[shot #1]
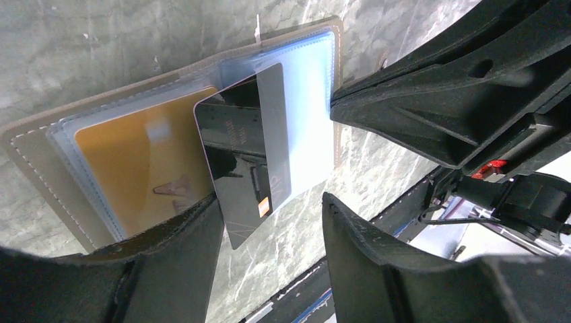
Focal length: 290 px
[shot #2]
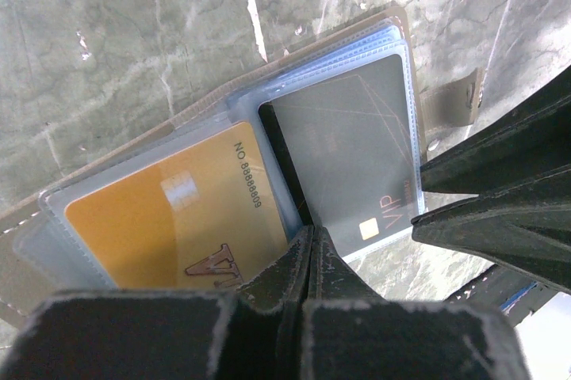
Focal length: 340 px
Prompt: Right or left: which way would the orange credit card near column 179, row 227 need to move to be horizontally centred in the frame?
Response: Right

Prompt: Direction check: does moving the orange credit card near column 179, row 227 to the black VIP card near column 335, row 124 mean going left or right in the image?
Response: Right

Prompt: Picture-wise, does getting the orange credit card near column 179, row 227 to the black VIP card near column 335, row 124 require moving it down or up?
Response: Up

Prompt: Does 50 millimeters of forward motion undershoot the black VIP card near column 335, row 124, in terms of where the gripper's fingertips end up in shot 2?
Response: No

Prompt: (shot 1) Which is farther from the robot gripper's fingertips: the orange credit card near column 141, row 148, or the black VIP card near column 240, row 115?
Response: The orange credit card

